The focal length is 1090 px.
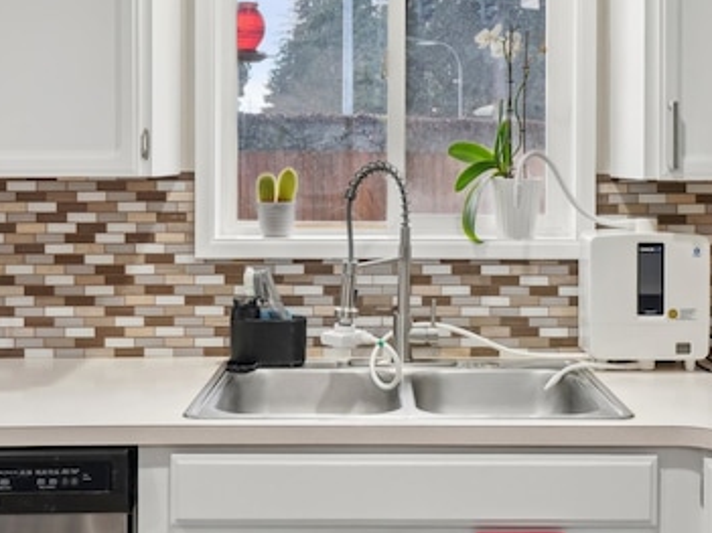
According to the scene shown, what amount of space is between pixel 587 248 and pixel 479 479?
71cm

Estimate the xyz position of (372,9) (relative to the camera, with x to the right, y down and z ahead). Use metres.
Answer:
(0.04, -0.65, 2.72)

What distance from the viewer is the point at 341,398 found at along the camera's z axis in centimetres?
248

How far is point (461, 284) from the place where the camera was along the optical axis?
8.72 feet

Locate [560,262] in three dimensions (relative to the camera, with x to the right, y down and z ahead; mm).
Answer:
(503, -10, 2648)

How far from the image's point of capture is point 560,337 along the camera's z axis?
266 centimetres

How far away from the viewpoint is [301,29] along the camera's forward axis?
2.73m

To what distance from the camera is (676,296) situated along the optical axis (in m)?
2.44

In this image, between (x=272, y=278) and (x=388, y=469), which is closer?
(x=388, y=469)

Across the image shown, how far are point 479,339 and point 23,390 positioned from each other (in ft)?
3.36

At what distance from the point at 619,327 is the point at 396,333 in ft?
1.67

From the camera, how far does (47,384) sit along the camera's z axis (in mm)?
2384

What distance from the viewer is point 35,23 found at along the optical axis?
7.42ft

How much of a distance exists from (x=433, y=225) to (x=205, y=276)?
1.89 feet

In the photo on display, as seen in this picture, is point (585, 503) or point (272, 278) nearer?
point (585, 503)

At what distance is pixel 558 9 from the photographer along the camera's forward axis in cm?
268

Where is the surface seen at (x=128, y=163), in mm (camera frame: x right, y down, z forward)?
(-475, -217, 2286)

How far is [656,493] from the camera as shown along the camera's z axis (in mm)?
2006

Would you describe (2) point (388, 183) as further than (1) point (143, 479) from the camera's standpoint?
Yes

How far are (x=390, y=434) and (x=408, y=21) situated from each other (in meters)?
1.17

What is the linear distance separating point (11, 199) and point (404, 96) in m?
0.99
